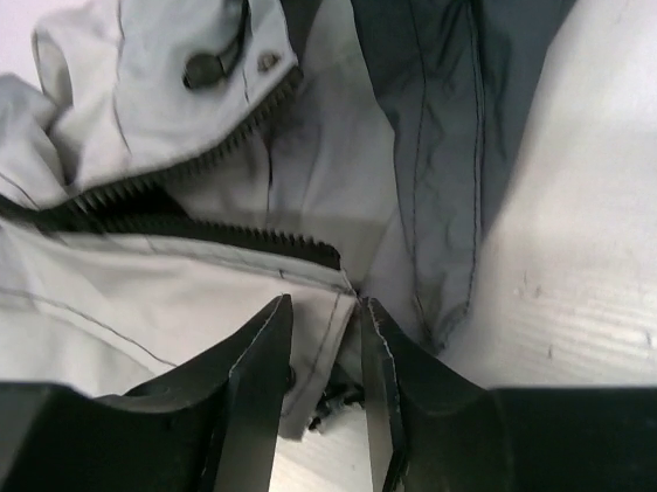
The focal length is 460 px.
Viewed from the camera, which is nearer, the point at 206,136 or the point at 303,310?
the point at 303,310

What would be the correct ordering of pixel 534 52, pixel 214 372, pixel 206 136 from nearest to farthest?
pixel 214 372, pixel 534 52, pixel 206 136

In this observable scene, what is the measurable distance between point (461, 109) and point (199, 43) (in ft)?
0.372

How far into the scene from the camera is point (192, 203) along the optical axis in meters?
0.213

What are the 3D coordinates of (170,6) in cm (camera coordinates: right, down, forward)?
(-7.2, -10.9, 21.2)

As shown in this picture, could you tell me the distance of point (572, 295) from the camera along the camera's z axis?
0.519 ft

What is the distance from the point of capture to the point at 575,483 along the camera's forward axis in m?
0.034

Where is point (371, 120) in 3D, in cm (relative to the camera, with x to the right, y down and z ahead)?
(1.9, -5.5, 20.1)

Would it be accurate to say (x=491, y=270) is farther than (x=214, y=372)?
Yes

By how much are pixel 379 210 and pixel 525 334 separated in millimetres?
76

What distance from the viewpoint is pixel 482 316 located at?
17.4 centimetres

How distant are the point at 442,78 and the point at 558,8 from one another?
0.047 m

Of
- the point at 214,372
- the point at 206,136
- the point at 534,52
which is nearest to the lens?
the point at 214,372

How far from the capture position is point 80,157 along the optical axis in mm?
241

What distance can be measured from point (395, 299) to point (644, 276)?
0.088 meters

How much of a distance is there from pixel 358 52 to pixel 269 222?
0.279 feet

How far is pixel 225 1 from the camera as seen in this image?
192 millimetres

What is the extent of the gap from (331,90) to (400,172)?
5.5cm

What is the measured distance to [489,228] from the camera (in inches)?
6.92

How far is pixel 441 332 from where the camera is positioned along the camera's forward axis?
172 mm

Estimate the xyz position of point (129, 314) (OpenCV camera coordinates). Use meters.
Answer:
(-0.086, 0.030, 0.200)

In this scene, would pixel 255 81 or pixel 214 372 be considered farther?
pixel 255 81

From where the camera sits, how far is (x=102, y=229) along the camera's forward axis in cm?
19.1
